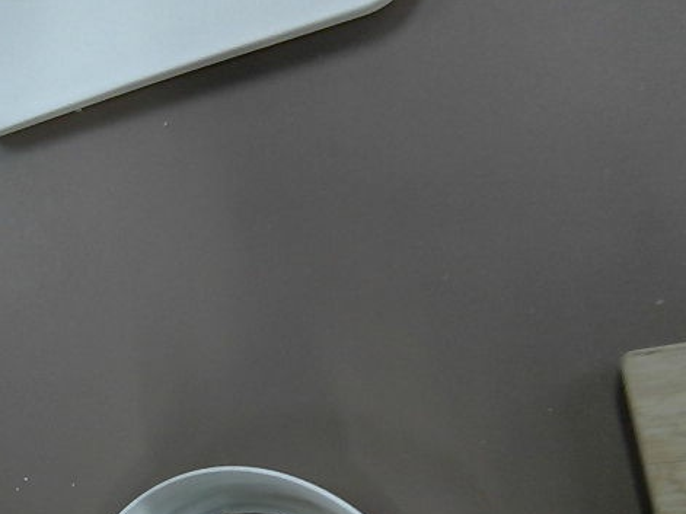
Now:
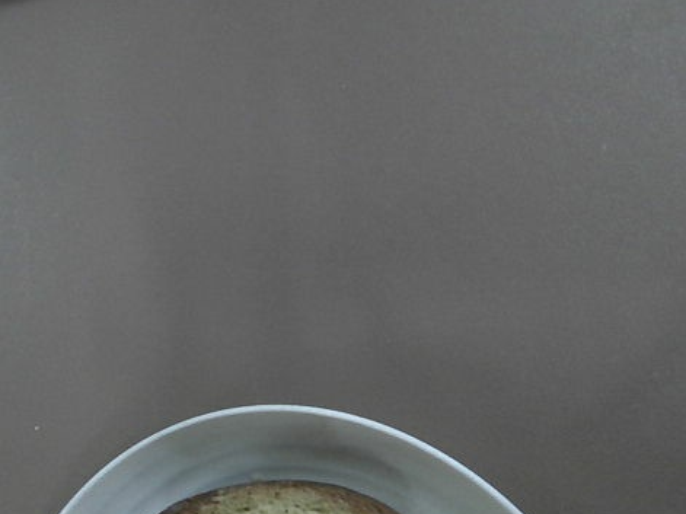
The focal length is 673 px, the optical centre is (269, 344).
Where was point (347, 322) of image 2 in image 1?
[279, 397]
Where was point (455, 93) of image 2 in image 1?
[341, 226]
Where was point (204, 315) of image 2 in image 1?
[182, 395]
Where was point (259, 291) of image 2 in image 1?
[219, 376]
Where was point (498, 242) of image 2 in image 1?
[376, 337]
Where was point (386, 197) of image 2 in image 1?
[300, 304]
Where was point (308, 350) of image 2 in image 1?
[254, 418]
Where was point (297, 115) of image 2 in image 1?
[235, 243]
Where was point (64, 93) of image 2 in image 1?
[68, 225]
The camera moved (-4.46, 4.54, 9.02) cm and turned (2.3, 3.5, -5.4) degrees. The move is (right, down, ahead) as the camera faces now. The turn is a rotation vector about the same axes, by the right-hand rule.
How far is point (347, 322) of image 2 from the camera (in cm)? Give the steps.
Same point in image 1: (279, 397)
Lens distortion: small
Corrected for the turn = (279, 397) rotated by (-2.3, -3.5, 5.4) degrees = (232, 423)
Disparity in x = 232 - 347 = -115 px
Pixels from centre = 232 - 269 = -37 px
Depth = (focal length * move right - pixels from centre * move ahead) / disparity = (673 * (-4.46) - (-37) * 9.02) / (-115) = (-3001.58 - (-333.74)) / (-115) = -2667.84 / (-115) = 23.2 cm
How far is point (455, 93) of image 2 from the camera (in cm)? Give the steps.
Same point in image 1: (341, 226)
Lens distortion: small
Corrected for the turn = (341, 226) rotated by (-2.3, -3.5, 5.4) degrees = (309, 259)
Disparity in y = 259 - 93 = 166 px
Pixels from centre = 259 - 344 = -85 px
Depth = (focal length * move down - pixels from centre * move ahead) / disparity = (673 * 4.54 - (-85) * 9.02) / 166 = (3055.42 - (-766.7)) / 166 = 3822.12 / 166 = 23.0 cm
